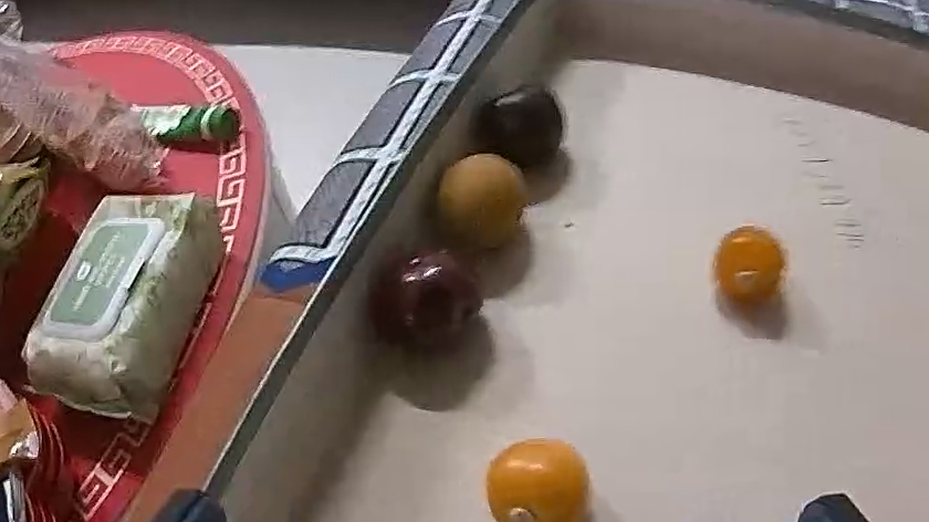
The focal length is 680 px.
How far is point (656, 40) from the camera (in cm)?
24.1
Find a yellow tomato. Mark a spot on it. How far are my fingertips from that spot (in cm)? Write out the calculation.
Where the fingertips would meet: pixel (507, 477), depth: about 13.1 cm
Yellow tomato: pixel (535, 489), depth: about 13.5 cm
Ahead = object depth - fingertip depth = 13.5 - 13.1 = 0.4 cm
Right of the fingertips: about 0.6 cm
Down from the fingertips: about 0.4 cm
Straight-line distance = sqrt(ahead^2 + right^2 + down^2) = sqrt(0.4^2 + 0.6^2 + 0.4^2) = 0.8 cm
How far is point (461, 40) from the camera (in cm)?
24.7
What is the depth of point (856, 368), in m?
0.163
